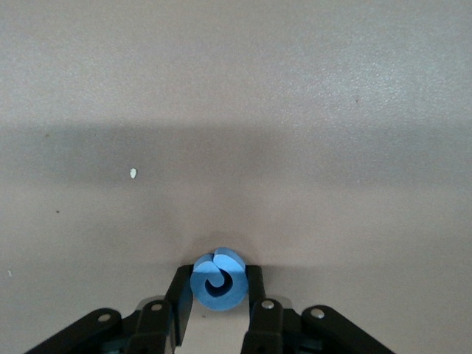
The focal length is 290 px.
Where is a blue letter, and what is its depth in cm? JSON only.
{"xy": [219, 279], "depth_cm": 14.9}
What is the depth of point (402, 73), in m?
0.135
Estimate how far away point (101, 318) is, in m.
0.106
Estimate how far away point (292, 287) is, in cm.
15.9
